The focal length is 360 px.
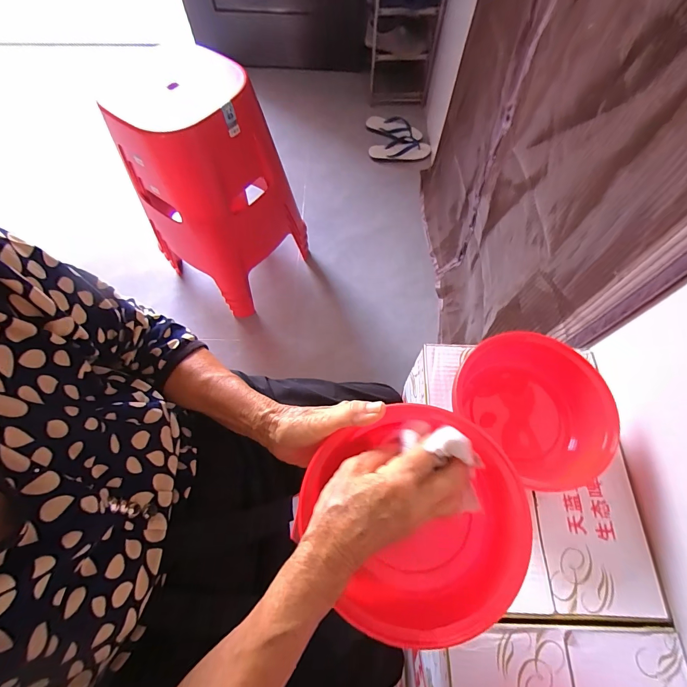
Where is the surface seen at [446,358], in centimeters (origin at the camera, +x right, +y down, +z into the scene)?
(13.8, 2.0, 47.5)

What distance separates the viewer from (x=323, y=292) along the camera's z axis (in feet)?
4.012

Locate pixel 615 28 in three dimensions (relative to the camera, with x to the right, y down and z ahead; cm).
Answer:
(33.5, -38.6, 43.6)

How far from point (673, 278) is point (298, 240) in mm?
994

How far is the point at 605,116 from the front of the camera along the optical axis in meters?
0.454

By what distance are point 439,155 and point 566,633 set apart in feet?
4.856

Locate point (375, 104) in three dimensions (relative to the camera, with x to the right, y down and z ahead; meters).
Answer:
(0.153, -1.145, 1.700)

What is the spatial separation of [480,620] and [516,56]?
35.50 inches

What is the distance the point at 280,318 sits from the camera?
1.173 metres

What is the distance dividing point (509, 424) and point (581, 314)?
19.9 cm

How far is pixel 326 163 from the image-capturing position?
1.488 metres

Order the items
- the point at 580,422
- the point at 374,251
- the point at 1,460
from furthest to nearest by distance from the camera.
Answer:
1. the point at 374,251
2. the point at 580,422
3. the point at 1,460

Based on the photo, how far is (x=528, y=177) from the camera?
658 mm

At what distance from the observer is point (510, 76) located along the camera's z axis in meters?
0.714

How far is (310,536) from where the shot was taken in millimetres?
245

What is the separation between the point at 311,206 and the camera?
1419mm

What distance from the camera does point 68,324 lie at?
0.255 metres

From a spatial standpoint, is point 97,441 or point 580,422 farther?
point 580,422

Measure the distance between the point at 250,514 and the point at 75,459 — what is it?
0.661 feet

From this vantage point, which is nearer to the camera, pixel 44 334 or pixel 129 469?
pixel 44 334

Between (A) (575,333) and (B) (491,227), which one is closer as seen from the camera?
(A) (575,333)

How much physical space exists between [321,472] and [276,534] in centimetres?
16.1

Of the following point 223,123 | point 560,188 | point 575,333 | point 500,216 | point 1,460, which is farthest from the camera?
point 500,216
